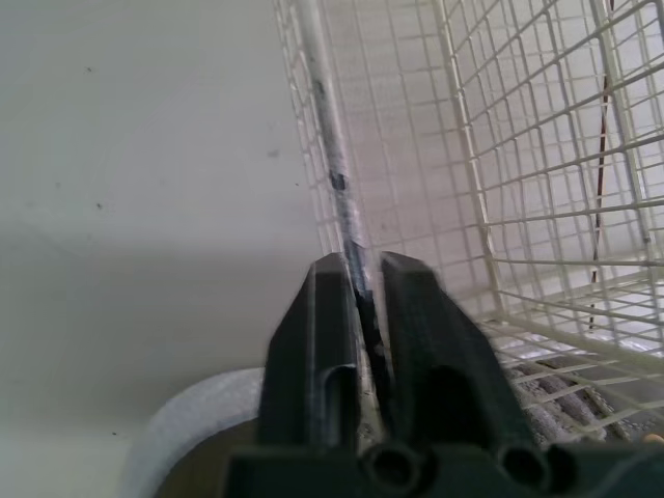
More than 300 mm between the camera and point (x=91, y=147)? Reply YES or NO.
NO
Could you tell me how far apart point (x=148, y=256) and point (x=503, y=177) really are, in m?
Approximately 0.161 m.
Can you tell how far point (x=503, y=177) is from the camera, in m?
Around 0.186 m.
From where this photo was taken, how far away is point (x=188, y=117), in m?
Its depth is about 0.170 m.
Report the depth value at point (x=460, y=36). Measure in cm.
18.5 cm or so.
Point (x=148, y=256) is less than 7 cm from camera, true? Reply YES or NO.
NO
